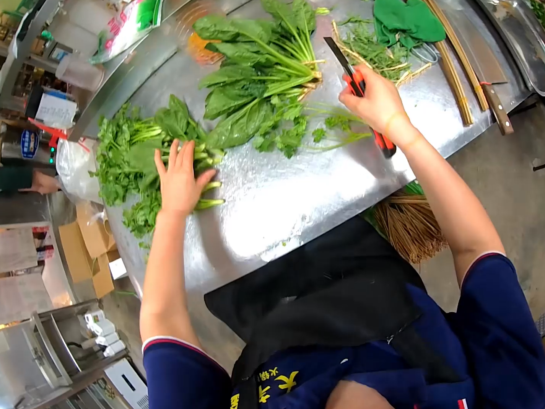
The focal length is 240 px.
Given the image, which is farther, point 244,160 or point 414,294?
point 244,160

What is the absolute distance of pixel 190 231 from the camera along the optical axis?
486mm

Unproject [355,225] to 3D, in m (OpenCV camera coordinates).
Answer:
(0.174, 0.044, 0.471)

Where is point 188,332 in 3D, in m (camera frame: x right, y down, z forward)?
(-0.121, 0.181, 0.283)

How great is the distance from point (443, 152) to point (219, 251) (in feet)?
1.576

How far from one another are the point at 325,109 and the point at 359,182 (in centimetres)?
15.2

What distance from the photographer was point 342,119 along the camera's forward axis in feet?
1.239

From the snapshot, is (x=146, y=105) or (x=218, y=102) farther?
(x=146, y=105)

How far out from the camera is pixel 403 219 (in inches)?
31.13

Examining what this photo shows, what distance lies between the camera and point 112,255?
127.0 centimetres

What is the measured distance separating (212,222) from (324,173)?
9.55 inches

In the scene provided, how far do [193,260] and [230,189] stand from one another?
0.585 ft

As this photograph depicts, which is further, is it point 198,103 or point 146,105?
point 146,105

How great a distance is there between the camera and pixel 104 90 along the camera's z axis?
544mm

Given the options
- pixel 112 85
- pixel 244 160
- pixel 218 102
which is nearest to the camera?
pixel 218 102

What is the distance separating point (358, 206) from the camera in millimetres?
392

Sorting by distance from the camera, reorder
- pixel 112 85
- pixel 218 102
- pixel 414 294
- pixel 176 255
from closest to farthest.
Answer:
pixel 414 294 < pixel 176 255 < pixel 218 102 < pixel 112 85

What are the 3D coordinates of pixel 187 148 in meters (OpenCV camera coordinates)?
(-0.170, -0.109, 0.437)

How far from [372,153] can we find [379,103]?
0.428ft

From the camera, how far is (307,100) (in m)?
0.420

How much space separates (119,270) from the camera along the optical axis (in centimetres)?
112.6

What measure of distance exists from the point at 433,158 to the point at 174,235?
39.3 cm

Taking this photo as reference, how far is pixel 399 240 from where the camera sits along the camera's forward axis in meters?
0.720
